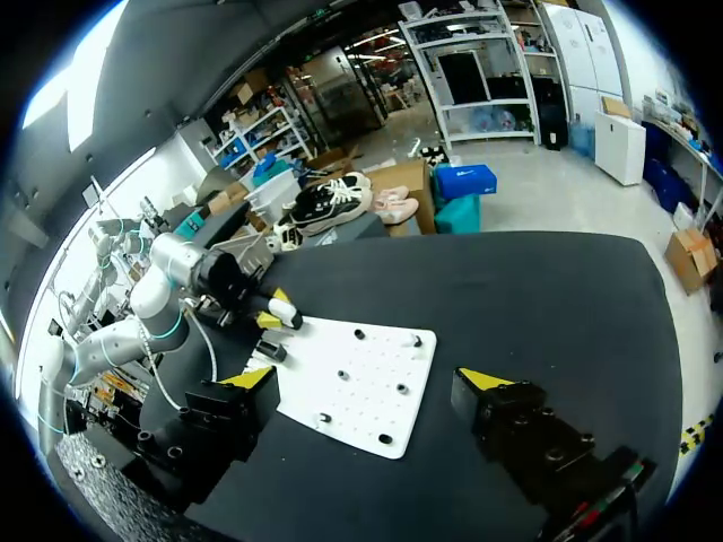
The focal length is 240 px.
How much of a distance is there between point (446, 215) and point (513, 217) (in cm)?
65.3

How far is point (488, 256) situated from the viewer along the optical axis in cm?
32.8

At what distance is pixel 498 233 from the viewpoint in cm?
34.9

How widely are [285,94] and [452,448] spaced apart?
3.844m

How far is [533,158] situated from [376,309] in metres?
2.592

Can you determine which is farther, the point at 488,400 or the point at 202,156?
the point at 202,156

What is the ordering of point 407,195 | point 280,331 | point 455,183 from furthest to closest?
point 455,183
point 407,195
point 280,331

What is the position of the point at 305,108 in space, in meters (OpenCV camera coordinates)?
(-0.841, -2.415, 2.571)

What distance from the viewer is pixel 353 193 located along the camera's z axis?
779 millimetres

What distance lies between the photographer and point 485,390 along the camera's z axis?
2.86 inches

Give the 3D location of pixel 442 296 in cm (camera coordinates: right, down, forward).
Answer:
(10.5, 1.8, 31.8)

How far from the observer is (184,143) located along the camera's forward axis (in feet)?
10.200

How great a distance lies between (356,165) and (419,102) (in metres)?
2.933

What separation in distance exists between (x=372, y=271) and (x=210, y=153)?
5.385 meters

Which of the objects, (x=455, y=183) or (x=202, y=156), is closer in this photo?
(x=455, y=183)

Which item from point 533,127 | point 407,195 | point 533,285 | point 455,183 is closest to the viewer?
point 533,285

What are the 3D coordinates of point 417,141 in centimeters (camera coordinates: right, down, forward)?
(75.3, -209.9, 302.1)

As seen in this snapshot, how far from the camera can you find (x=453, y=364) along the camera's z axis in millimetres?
250

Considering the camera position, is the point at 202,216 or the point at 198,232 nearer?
the point at 198,232

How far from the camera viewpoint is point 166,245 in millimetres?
359

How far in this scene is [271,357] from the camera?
1.109 feet

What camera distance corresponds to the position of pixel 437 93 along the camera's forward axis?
2.090 meters

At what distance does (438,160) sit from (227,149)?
4.389m
